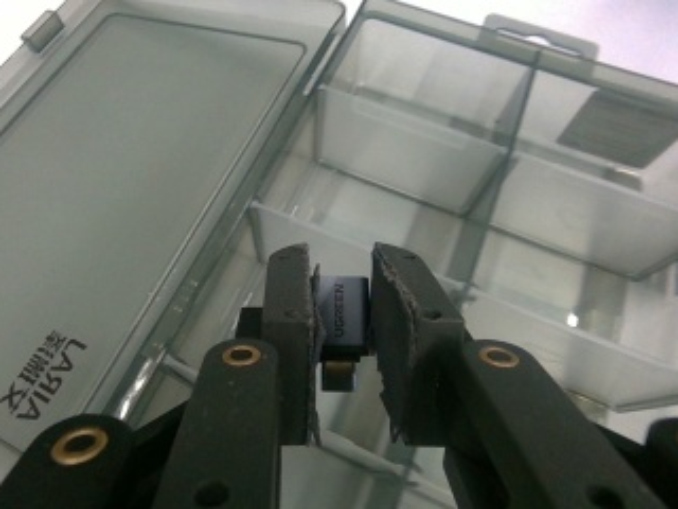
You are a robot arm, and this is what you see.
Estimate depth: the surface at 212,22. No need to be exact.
20 cm

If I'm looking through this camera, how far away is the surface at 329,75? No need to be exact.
16 cm

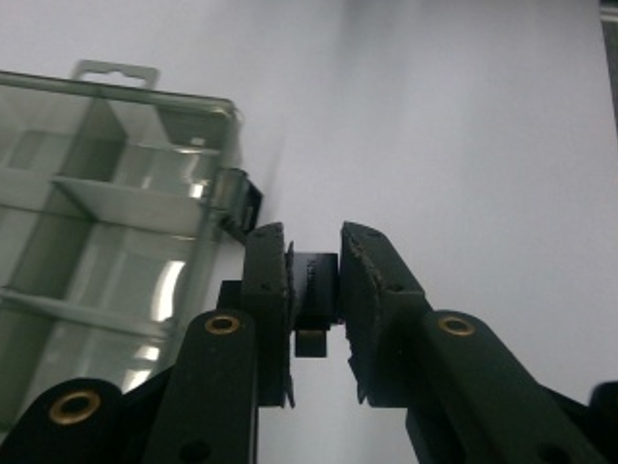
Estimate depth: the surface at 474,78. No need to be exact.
24 cm

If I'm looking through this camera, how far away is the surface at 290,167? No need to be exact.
22 cm

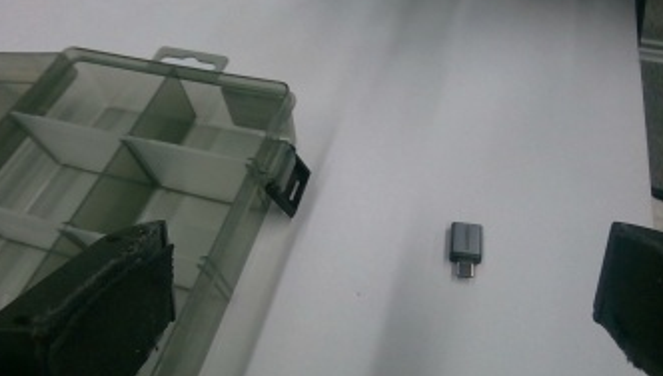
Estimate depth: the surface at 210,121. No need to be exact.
25 cm

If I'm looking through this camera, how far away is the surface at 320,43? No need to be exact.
30 cm

